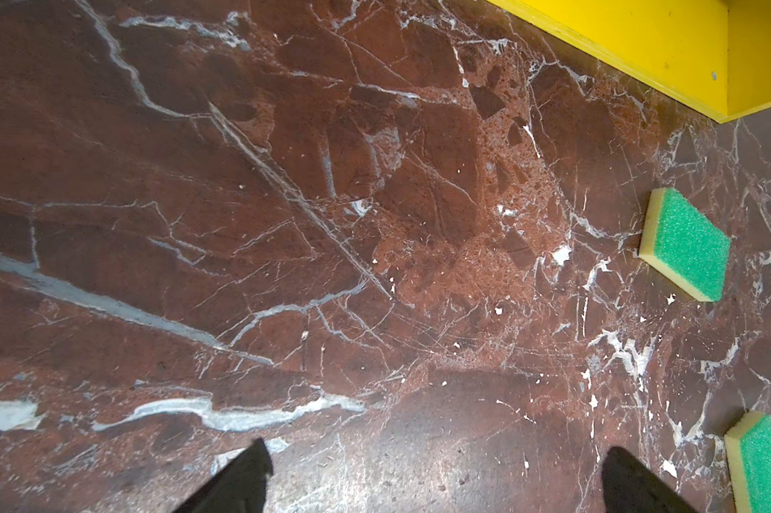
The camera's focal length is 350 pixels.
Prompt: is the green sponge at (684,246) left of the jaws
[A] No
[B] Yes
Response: A

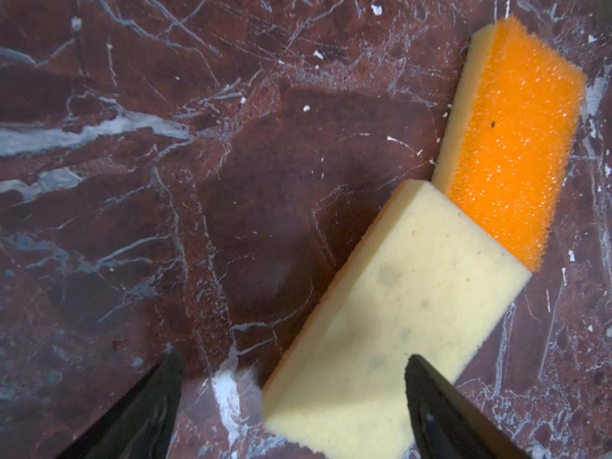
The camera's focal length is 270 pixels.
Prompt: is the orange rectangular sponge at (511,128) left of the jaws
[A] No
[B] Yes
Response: A

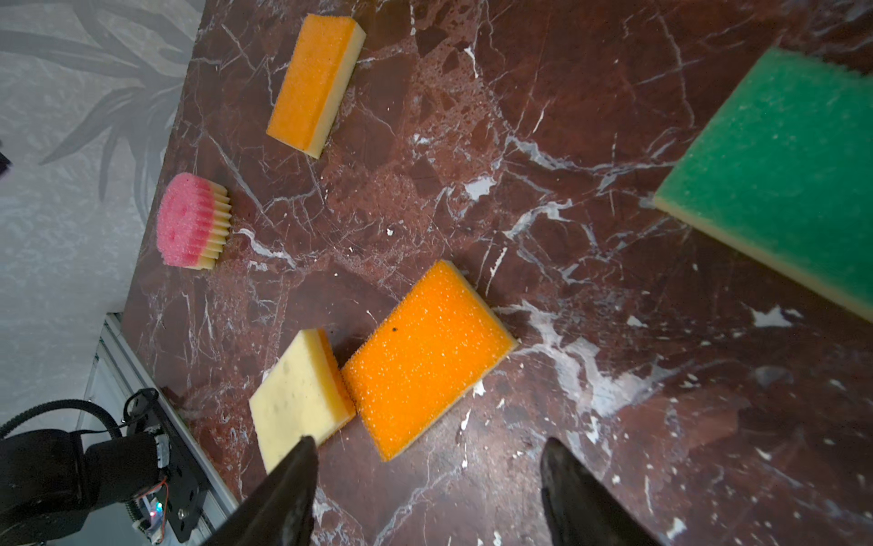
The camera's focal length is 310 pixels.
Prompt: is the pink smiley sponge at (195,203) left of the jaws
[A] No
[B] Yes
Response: B

